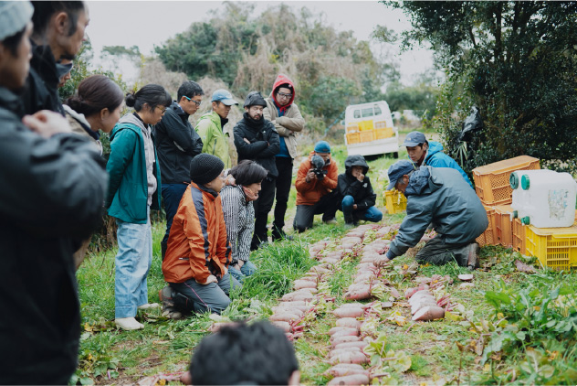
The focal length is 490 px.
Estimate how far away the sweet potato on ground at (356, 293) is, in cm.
394.3
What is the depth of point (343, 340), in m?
3.084
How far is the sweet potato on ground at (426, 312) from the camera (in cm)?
339.8
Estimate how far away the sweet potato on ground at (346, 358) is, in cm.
282.6
